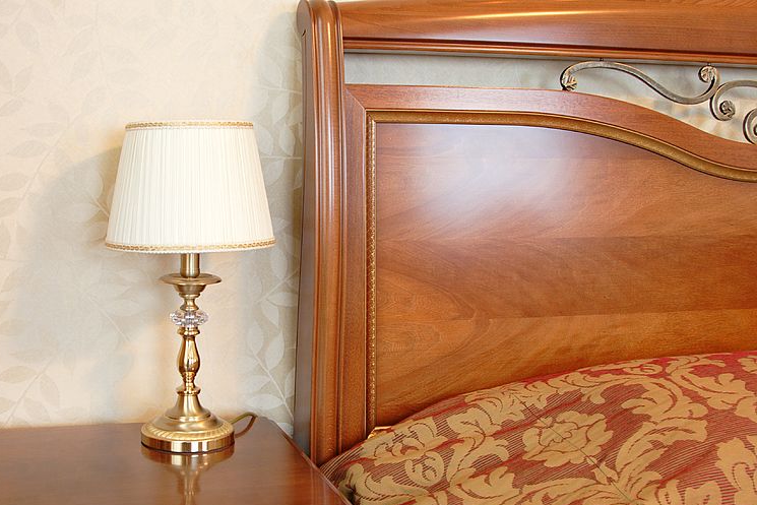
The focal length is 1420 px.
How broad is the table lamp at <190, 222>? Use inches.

8.0 in.

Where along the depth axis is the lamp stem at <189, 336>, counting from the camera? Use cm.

187.1 cm.

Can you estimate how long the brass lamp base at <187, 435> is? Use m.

0.119 m.

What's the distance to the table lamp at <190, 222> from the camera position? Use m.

1.725 m.

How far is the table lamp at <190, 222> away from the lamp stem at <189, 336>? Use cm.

20.3 cm.

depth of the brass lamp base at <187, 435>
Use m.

1.869 m.

